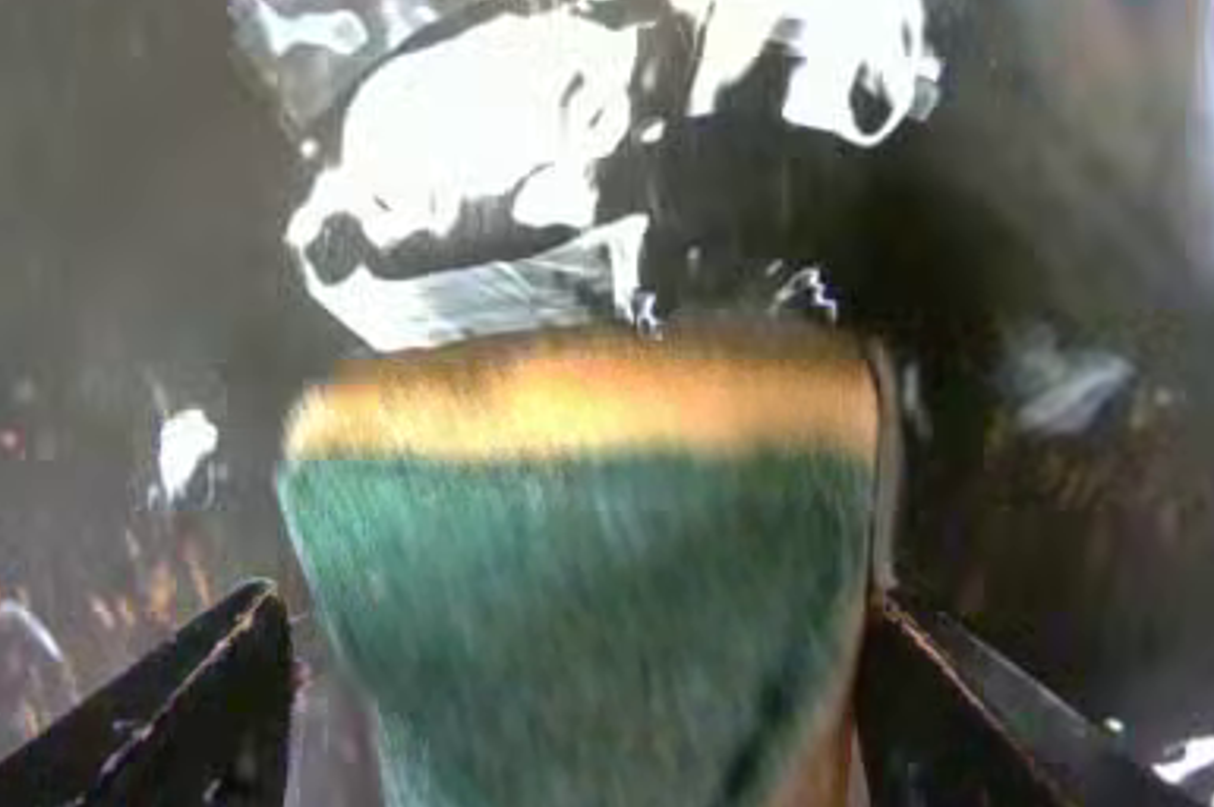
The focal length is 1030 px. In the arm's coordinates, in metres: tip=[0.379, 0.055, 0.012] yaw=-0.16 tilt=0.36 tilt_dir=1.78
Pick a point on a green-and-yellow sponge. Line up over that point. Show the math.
Green-and-yellow sponge: at (581, 524)
Where the gripper would land: (569, 642)
Gap right in the image: about 0.003 m
Gap up in the image: about 0.016 m
Image right, in the arm's axes = (cos(yaw), sin(yaw)) = (cos(-0.16), sin(-0.16)) = (0.987, -0.159)
Image up, in the arm's axes = (-sin(yaw), cos(yaw)) = (0.159, 0.987)
Move = gap right * image right + gap up * image up = 0.003 * (0.987, -0.159) + 0.016 * (0.159, 0.987) = (0.006, 0.015) m
Goal = tip + move = (0.379, 0.055) + (0.006, 0.015) = (0.385, 0.070) m
Length of the move = sqrt(0.006^2 + 0.015^2) = 0.016 m
Already lined up (within 0.02 m)? 0.016 < 0.02, so yes
